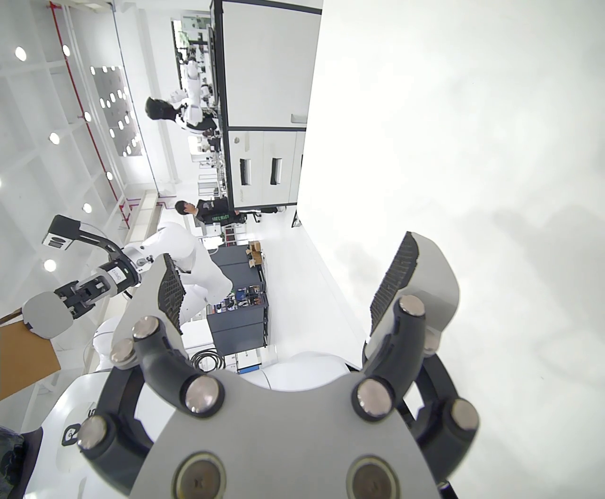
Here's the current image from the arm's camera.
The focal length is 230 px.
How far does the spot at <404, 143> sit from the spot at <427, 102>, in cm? Straight line: 5.9 cm.
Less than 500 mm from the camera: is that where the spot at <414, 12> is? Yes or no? Yes
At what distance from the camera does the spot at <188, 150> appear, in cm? Roughly 564.8 cm from the viewpoint.
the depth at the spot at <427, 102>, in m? 0.271 m or so.
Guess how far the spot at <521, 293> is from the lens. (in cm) About 19.9 cm from the camera.
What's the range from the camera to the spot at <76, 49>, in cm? It's 407.4 cm away.
